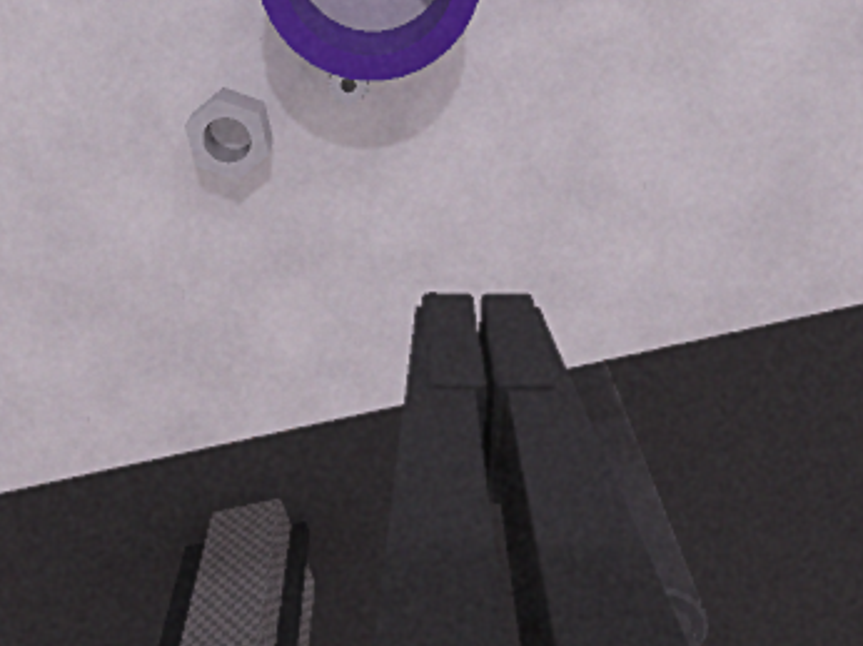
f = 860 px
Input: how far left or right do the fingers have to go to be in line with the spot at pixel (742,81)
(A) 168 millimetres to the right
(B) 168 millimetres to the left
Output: (A) 168 millimetres to the right
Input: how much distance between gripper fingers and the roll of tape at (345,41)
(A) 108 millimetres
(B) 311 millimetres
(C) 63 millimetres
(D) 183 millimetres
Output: (B) 311 millimetres
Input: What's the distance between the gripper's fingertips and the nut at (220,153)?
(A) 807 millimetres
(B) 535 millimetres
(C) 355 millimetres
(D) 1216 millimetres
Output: (C) 355 millimetres
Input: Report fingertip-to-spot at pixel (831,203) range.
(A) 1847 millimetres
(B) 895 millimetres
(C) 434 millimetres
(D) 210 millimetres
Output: (C) 434 millimetres
